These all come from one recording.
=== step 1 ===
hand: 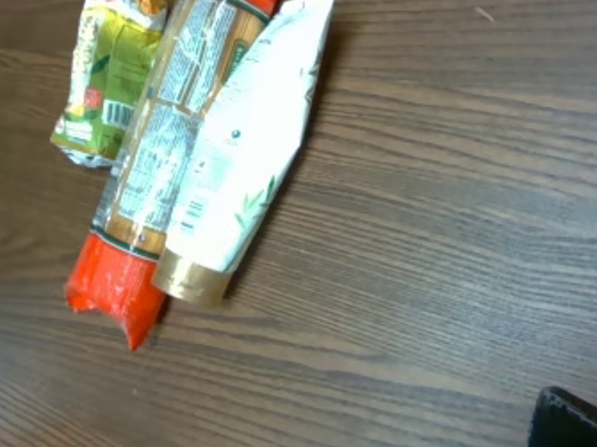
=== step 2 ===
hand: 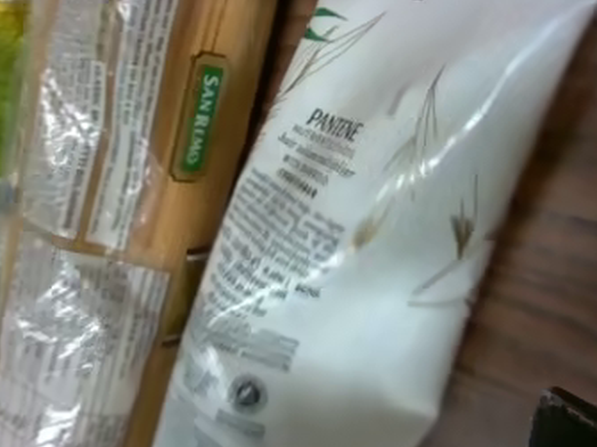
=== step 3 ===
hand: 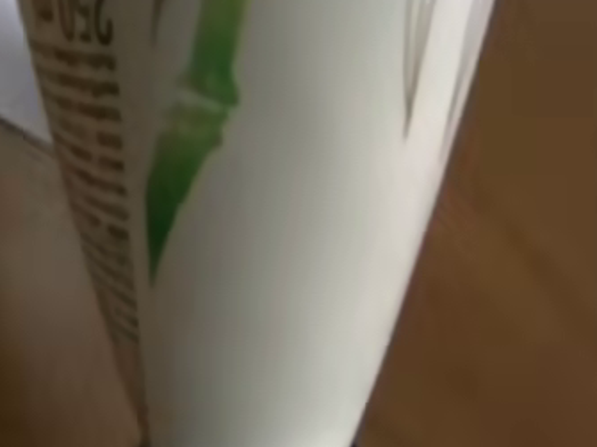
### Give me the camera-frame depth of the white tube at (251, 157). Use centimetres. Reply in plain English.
The white tube at (251, 157) is at a depth of 5.2 cm.

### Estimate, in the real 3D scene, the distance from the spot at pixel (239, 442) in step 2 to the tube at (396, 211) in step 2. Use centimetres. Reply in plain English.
In the real scene, the spot at pixel (239, 442) in step 2 and the tube at (396, 211) in step 2 are separated by 6.4 cm, point to point.

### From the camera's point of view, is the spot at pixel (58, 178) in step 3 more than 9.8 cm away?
Yes.

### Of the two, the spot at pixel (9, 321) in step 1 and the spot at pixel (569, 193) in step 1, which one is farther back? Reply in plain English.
For the spot at pixel (9, 321) in step 1 versus the spot at pixel (569, 193) in step 1, the deeper object is the spot at pixel (9, 321) in step 1.

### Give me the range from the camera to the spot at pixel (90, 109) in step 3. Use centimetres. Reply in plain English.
The distance between the lens and the spot at pixel (90, 109) in step 3 is 5.5 cm.

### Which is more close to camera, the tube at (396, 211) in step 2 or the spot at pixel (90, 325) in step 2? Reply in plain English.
Comparing the tube at (396, 211) in step 2 with the spot at pixel (90, 325) in step 2, the nearer to the camera is the tube at (396, 211) in step 2.

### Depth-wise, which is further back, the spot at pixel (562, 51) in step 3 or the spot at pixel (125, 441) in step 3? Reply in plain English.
Of the spot at pixel (562, 51) in step 3 and the spot at pixel (125, 441) in step 3, the one farther from the camera is the spot at pixel (562, 51) in step 3.

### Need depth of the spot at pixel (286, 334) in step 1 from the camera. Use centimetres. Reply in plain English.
Measured from the camera, the spot at pixel (286, 334) in step 1 is 37.2 cm away.

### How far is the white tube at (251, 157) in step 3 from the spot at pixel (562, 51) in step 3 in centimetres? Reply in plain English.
A straight line from the white tube at (251, 157) in step 3 to the spot at pixel (562, 51) in step 3 would be 31.1 cm long.

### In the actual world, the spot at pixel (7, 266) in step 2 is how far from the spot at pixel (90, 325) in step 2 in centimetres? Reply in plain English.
Going straight from the spot at pixel (7, 266) in step 2 to the spot at pixel (90, 325) in step 2 covers 3.1 cm.

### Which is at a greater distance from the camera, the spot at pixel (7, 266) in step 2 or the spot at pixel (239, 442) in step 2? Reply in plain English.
Between the spot at pixel (7, 266) in step 2 and the spot at pixel (239, 442) in step 2, the one lying at greater depth is the spot at pixel (7, 266) in step 2.

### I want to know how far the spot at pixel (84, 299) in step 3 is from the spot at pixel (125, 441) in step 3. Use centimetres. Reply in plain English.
The real-world distance between the spot at pixel (84, 299) in step 3 and the spot at pixel (125, 441) in step 3 is approximately 5.9 cm.

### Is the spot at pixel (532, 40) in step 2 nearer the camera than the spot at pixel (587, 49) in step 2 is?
Yes.

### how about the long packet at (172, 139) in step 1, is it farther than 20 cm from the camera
Yes.

